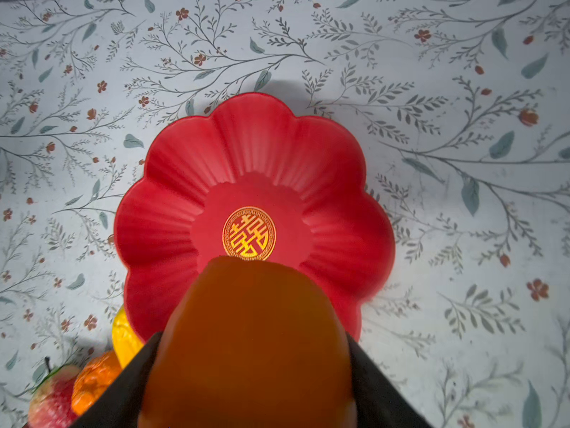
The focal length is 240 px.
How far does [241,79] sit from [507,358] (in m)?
0.37

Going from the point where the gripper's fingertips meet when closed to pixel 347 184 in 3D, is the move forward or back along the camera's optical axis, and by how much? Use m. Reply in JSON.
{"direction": "forward", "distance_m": 0.127}

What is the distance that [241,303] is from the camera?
7.7 cm

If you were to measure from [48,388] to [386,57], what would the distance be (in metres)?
0.48

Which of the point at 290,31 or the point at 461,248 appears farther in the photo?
the point at 290,31

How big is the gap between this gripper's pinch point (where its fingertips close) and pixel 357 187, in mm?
157

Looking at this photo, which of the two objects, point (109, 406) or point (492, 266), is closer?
point (109, 406)

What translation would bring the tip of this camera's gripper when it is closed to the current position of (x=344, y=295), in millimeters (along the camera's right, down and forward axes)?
(63, 16, 119)

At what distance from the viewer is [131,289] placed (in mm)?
213

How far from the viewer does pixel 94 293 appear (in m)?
0.26

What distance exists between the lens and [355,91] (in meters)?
0.28

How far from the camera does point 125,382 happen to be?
0.06 metres

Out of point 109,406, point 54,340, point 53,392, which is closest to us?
point 109,406

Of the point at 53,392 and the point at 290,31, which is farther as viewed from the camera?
the point at 290,31

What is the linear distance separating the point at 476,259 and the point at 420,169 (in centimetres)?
9.1

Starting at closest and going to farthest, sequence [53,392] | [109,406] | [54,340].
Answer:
[109,406], [53,392], [54,340]

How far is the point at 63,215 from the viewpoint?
279mm

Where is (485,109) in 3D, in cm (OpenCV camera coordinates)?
(19.6, -9.7, 26.6)

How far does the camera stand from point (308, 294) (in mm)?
84

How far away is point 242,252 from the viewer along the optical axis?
0.847 feet

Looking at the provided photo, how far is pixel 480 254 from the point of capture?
248mm

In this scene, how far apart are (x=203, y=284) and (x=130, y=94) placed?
330 mm

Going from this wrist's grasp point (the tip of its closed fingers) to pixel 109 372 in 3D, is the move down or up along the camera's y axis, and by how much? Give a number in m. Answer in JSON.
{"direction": "down", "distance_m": 0.098}

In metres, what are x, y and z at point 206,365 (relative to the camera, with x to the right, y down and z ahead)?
(-0.022, 0.040, 0.065)

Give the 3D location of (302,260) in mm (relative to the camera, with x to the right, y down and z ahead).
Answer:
(16, 45, 253)

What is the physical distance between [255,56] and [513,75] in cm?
26.9

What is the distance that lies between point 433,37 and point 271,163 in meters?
0.22
